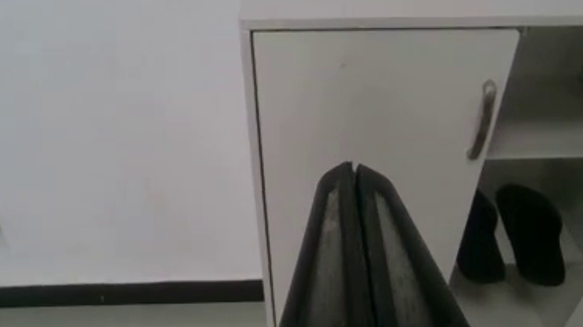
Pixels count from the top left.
What's the depth to the surface at <275, 144>? (Unit: metres) Round it. Leave out the unit. 0.60
What's the depth to the surface at <84, 307>? (Unit: metres) Round it. Leave out the unit. 1.28
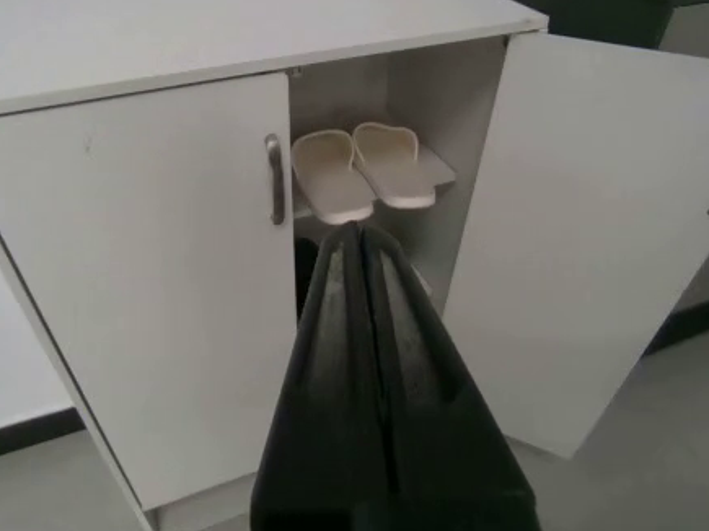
What's the depth to the surface at <517, 101>? (Unit: metres) Round it. Leave out the unit. 0.61
What's the depth to the surface at <629, 18>? (Unit: metres) Round it. Leave out the unit. 0.69
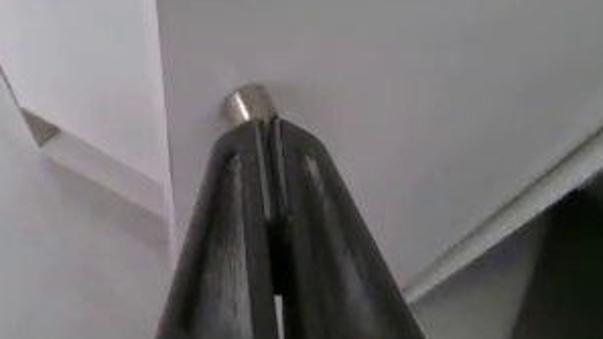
What's the depth to the surface at <116, 185>? (Unit: metres) Round it. Leave out the unit. 0.99
What's the depth to the surface at <68, 3>? (Unit: metres) Round it. Leave out the unit. 0.57
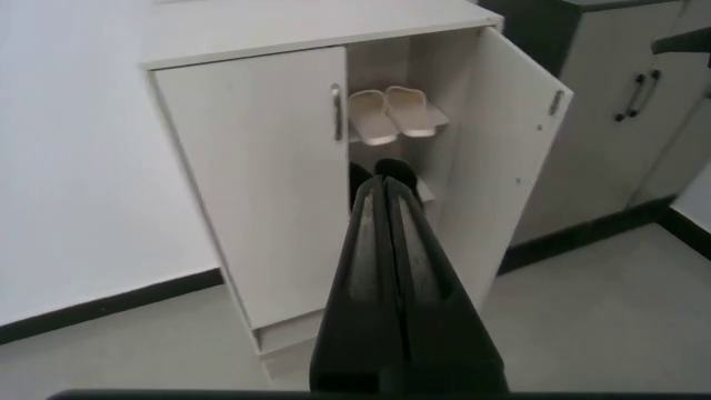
What's the depth to the surface at <440, 223>? (Unit: metres) Round it. Leave out the unit. 0.97
What's the depth to the surface at <219, 331>? (Unit: metres) Round it. Leave out the unit. 1.13
